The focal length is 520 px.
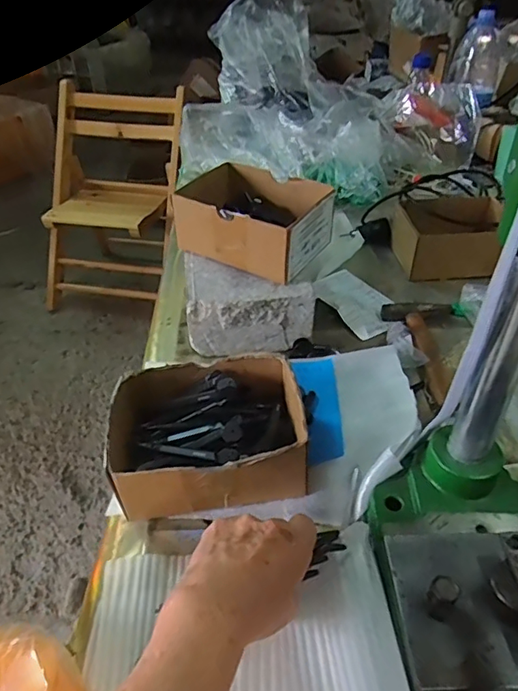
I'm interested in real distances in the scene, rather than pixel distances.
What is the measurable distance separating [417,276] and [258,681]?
549mm

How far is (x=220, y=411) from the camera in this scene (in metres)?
0.469

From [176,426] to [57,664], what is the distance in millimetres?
196

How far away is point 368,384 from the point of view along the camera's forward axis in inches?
20.75

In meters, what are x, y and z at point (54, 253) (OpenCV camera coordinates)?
(-0.609, -0.273, 1.548)

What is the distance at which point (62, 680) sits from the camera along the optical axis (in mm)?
323

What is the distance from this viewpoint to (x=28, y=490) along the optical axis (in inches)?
42.73

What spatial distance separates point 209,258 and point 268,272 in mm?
80

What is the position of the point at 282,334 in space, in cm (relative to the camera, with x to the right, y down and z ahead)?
(2.7, -1.2, 59.6)

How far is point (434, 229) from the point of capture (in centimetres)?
71.1

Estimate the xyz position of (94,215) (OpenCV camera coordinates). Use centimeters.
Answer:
(-45.5, -36.1, 144.0)

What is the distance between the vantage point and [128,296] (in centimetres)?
160.4

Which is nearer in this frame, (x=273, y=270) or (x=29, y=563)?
(x=273, y=270)

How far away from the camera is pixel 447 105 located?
3.438 ft

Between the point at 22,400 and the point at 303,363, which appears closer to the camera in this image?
the point at 303,363

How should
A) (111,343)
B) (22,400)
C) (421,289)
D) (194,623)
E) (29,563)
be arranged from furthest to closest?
(111,343) → (22,400) → (29,563) → (421,289) → (194,623)

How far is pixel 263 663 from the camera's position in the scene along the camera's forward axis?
1.069 ft

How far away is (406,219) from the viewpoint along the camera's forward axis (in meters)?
0.719

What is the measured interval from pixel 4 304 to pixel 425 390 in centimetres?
139.5

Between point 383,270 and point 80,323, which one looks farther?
point 80,323

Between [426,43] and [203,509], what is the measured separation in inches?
72.91

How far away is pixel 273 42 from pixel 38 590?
1195mm

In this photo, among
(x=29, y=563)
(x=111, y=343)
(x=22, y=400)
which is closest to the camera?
(x=29, y=563)
